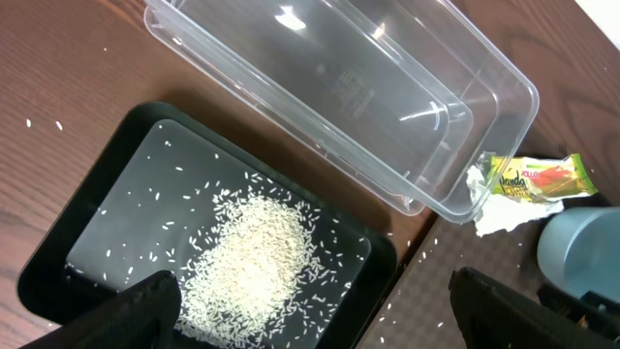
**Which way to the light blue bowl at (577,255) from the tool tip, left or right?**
right

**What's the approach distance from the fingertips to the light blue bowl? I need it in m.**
0.202

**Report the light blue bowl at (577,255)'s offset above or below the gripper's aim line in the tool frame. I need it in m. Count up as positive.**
-0.161

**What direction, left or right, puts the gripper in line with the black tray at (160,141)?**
left

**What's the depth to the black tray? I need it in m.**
0.279

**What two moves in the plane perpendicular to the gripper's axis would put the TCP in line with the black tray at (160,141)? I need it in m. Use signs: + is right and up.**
-0.135, -0.024

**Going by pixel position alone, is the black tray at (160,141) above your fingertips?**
yes

